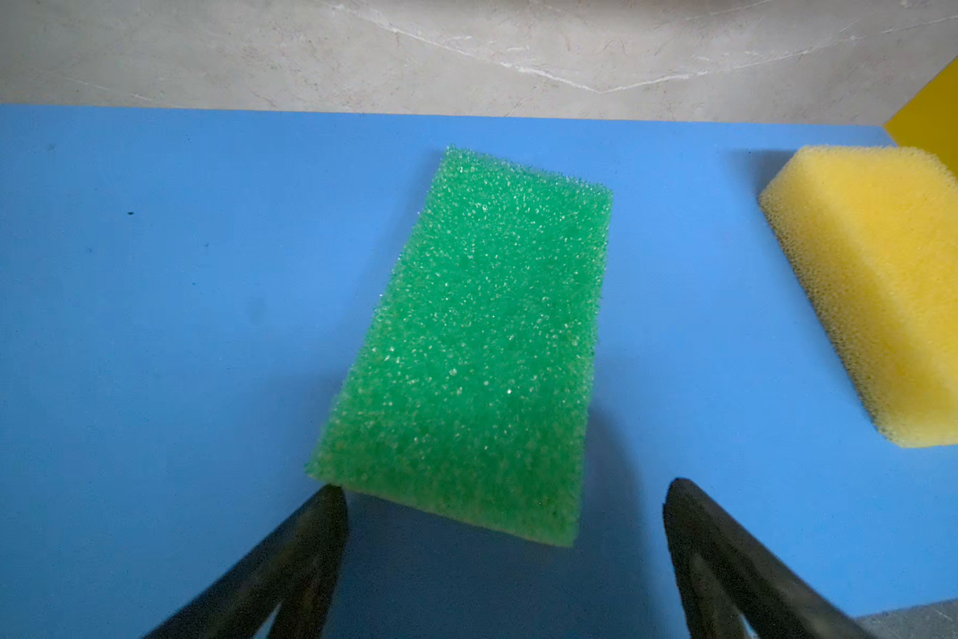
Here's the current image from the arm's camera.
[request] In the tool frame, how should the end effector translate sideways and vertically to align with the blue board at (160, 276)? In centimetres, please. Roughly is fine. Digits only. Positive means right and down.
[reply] (-12, -4)
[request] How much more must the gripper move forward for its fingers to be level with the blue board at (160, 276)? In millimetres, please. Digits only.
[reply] 52
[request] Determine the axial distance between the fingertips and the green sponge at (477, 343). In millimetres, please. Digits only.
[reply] 29
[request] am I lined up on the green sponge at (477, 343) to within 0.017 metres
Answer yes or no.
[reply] no
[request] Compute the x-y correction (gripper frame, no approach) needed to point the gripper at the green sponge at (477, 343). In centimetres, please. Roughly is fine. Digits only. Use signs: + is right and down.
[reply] (-1, -3)
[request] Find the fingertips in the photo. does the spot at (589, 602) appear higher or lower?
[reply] lower
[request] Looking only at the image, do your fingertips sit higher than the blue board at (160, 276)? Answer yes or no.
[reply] no
